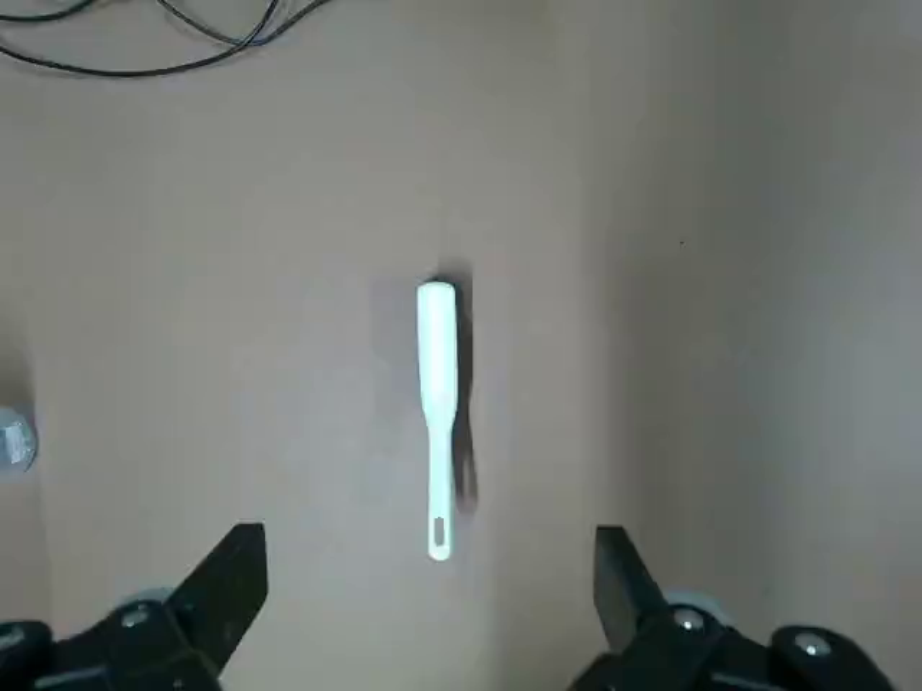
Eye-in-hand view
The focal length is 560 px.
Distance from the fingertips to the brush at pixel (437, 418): 41.0 centimetres.
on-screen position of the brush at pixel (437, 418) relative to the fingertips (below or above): Above.
